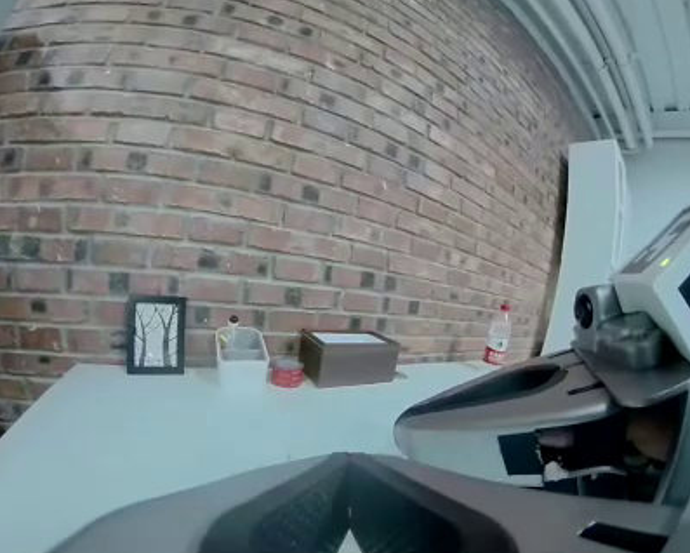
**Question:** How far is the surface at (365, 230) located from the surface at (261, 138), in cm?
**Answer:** ~31.6 cm

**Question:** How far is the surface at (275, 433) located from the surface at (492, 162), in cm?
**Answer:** ~107.6 cm

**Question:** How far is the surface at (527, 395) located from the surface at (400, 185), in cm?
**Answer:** ~67.9 cm

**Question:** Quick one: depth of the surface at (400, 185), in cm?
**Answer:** ~69.7 cm

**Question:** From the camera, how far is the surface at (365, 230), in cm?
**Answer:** ~65.8 cm

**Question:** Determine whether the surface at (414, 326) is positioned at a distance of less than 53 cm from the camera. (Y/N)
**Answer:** N

